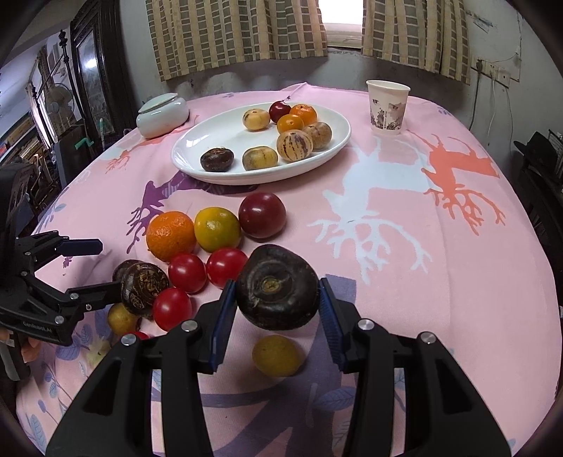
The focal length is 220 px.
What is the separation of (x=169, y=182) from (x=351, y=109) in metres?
0.356

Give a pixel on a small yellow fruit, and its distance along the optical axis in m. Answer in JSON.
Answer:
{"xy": [277, 355], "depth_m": 0.104}

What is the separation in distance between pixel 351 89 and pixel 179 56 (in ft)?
2.832

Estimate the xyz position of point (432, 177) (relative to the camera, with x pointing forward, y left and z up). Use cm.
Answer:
(20.3, -18.2, 6.1)

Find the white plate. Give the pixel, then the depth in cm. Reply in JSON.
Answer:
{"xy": [190, 155], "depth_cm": 28.8}

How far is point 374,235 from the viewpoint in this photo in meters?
0.171

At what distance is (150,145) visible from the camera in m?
0.392

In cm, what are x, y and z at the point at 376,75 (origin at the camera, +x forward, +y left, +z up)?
(69.8, -42.9, 67.7)

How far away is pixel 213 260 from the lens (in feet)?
0.482

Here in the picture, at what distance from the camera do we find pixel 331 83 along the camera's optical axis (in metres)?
0.802

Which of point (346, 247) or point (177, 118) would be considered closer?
point (346, 247)

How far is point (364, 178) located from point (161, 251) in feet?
0.707

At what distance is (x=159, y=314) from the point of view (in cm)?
12.3

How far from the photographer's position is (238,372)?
0.377 ft

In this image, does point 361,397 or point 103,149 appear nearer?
point 361,397

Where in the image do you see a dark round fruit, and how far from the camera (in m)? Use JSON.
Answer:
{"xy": [277, 287], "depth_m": 0.107}

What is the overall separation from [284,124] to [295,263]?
23.3 centimetres

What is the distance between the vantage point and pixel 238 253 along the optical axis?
15.2cm

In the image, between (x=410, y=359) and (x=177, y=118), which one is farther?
(x=177, y=118)

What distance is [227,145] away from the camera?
313 mm
